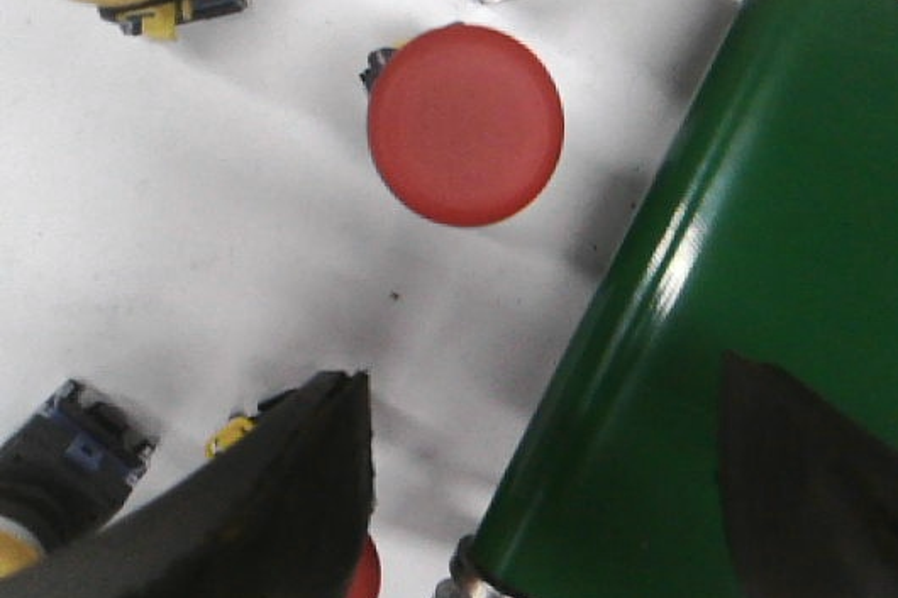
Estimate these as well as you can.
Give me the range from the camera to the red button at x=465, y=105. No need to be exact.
approx. 16 centimetres

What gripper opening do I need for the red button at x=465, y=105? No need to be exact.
approx. 4 centimetres

